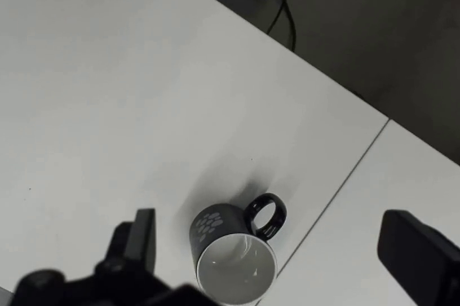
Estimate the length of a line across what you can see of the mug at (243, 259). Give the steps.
Real size ≈ 11.1 cm
Opposite edges: (234, 205), (251, 302)
Size in pixels = √((251 − 234)² + (302 − 205)²) = 98 px
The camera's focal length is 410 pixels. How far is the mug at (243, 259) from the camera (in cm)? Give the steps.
Distance = focal length × real size / size in pixels = 410 × 11.1 / 98 = 46.4 cm
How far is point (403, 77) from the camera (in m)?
1.253
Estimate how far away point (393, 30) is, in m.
1.219
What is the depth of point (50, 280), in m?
0.106
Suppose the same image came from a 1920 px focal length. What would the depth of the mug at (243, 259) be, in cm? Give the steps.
Distance = focal length × real size / size in pixels = 1920 × 11.1 / 98 = 217.5 cm
